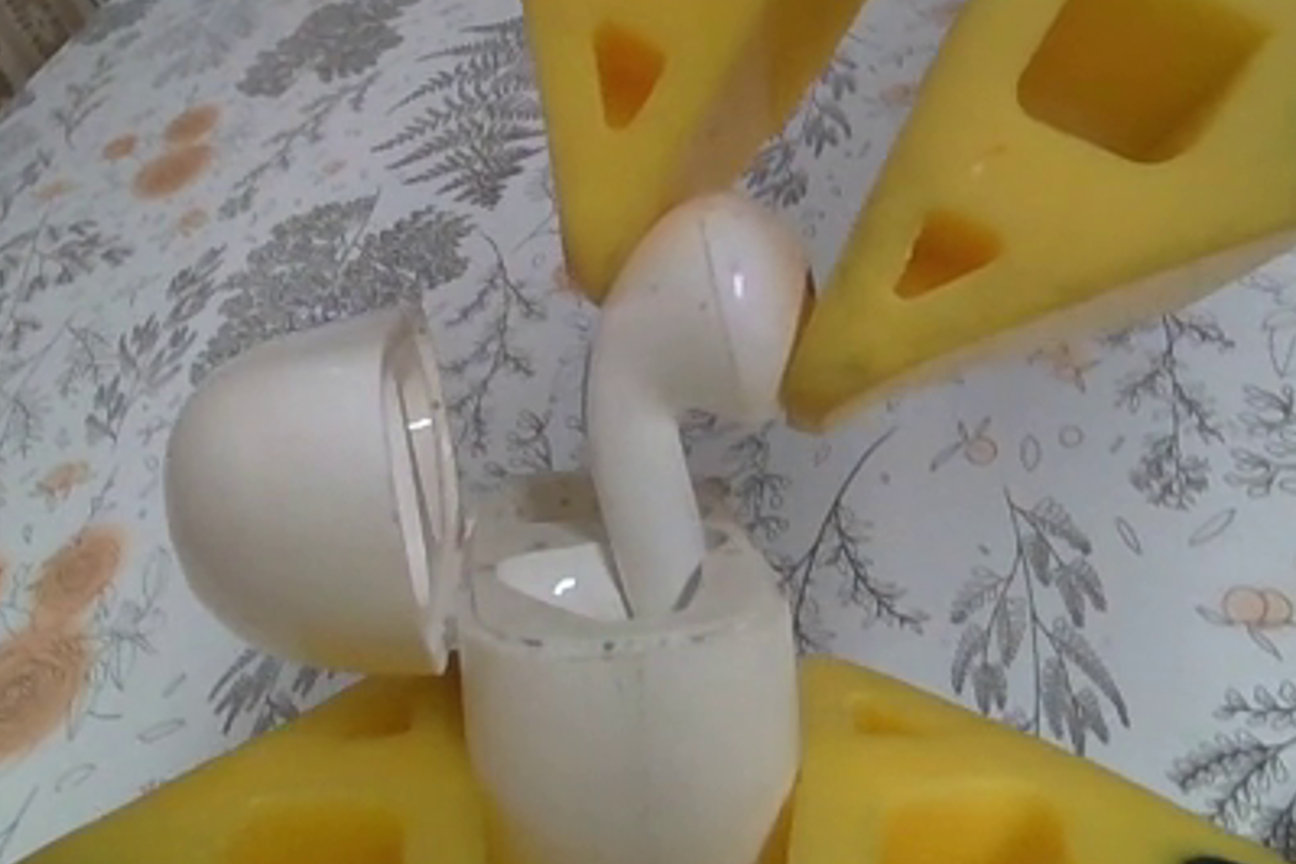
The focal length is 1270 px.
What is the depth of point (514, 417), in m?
0.39
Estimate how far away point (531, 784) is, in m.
0.07
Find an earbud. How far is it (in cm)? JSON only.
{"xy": [706, 310], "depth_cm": 7.8}
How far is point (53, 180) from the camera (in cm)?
62.1
